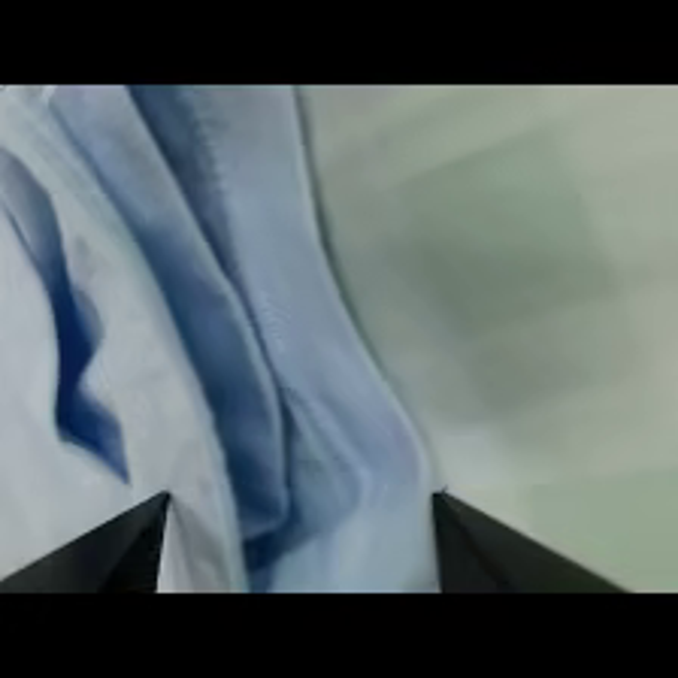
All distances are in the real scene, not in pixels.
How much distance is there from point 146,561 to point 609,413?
0.118 m

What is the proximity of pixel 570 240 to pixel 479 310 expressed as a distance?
0.026 meters

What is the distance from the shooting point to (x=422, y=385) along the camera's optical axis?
193mm

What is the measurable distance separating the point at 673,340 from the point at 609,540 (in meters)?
0.052

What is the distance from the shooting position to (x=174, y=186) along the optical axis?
201 mm

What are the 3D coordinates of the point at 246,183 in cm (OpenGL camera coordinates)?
(-1.3, 5.5, -19.7)

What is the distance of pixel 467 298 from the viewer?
0.175 metres

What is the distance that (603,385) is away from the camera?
16.6 centimetres

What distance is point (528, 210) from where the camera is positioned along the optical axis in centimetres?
16.3

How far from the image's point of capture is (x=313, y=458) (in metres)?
0.216

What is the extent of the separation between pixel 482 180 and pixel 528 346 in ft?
0.139

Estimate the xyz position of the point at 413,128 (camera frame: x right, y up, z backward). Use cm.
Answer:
(3.0, 6.2, -17.3)

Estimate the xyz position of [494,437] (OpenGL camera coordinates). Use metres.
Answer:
(0.054, -0.016, -0.186)

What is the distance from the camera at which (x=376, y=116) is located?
0.582ft

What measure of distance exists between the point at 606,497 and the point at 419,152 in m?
0.096

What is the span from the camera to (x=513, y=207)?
16.6 cm

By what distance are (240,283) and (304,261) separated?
0.020m

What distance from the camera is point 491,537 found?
16.2 centimetres
